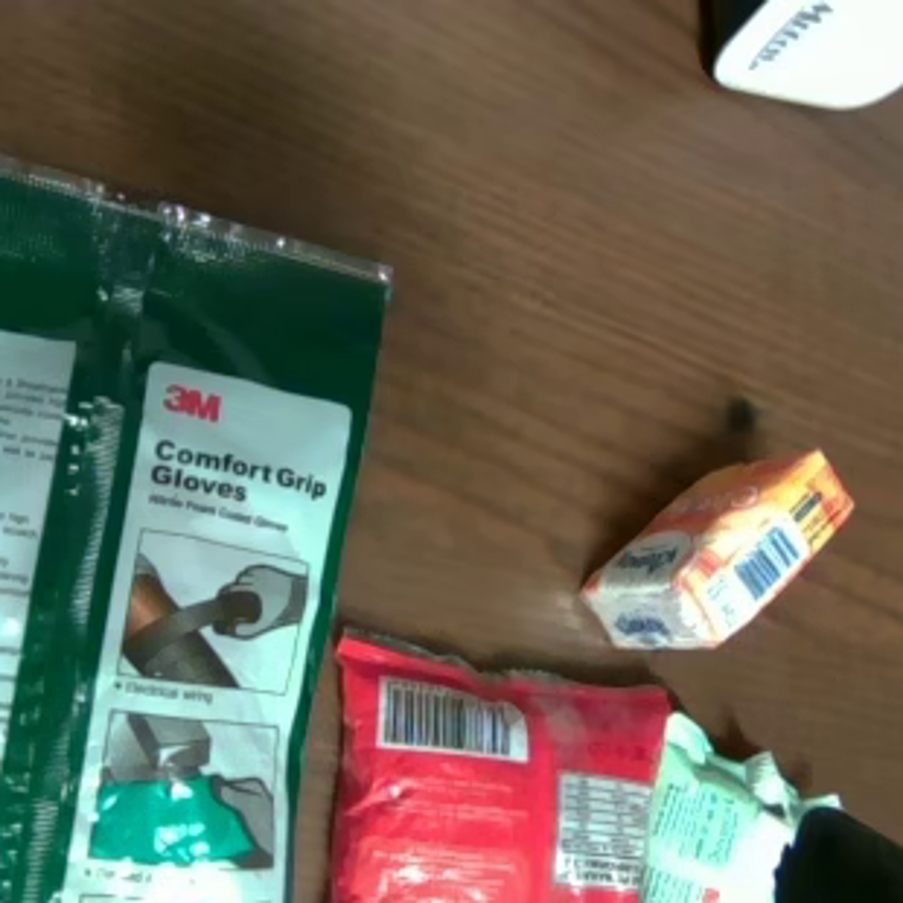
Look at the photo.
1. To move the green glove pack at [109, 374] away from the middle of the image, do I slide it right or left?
left
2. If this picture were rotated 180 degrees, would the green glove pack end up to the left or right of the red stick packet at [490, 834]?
right
